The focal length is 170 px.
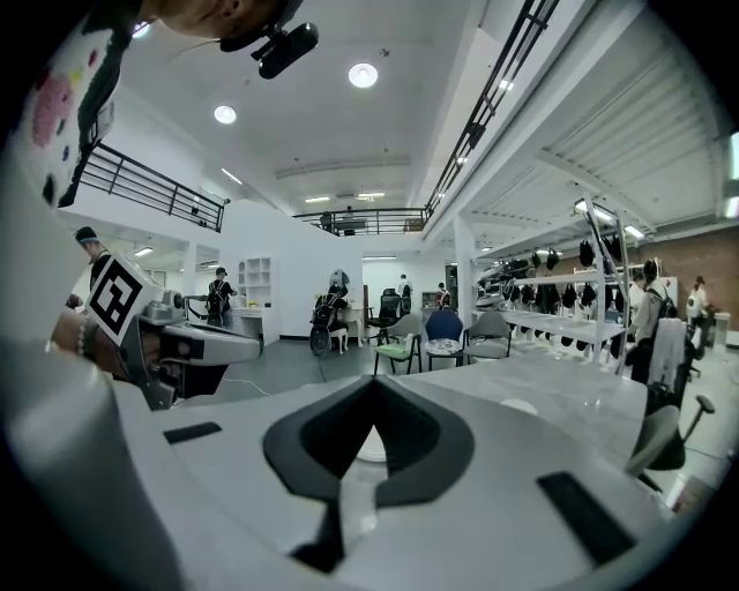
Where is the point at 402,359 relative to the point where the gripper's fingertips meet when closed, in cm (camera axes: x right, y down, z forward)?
(26.7, 63.4, 147.8)

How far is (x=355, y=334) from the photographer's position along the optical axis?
122.16 inches

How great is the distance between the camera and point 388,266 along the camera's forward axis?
17.413 ft

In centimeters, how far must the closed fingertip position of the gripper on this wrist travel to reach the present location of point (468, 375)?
69.7

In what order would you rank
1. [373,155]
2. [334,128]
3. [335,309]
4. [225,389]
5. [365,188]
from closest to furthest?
[225,389] < [335,309] < [334,128] < [373,155] < [365,188]

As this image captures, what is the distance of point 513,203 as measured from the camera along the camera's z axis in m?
2.354

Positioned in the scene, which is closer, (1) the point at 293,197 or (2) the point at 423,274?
(2) the point at 423,274

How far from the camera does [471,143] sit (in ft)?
7.002

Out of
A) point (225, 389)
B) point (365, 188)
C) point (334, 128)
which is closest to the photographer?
point (225, 389)

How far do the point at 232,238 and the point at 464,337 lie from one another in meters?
5.003

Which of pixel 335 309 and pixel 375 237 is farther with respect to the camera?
pixel 375 237

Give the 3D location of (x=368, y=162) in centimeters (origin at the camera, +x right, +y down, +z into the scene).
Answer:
(-21.8, -425.4, 511.0)

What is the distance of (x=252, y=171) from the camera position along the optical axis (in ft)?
15.035

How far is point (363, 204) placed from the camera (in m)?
6.995

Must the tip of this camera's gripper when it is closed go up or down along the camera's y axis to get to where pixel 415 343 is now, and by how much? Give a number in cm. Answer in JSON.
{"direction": "down", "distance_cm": 51.1}

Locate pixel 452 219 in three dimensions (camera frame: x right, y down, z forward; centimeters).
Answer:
(136.7, -121.8, 283.7)

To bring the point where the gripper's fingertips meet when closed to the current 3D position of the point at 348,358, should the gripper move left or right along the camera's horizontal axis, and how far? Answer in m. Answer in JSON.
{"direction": "left", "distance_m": 0.410}

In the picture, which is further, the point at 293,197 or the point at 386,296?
the point at 293,197

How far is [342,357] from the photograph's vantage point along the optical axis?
8.488ft

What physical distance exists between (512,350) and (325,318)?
2.508m

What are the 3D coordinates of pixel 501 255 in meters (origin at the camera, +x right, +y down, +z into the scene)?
(1.807, -0.464, 2.146)

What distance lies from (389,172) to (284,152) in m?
3.629

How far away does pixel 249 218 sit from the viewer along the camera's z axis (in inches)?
134.04

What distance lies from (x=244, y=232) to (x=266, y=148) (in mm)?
2923

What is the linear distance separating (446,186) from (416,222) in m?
1.484

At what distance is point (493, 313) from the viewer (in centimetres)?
170.3

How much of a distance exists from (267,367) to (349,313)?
5.072ft
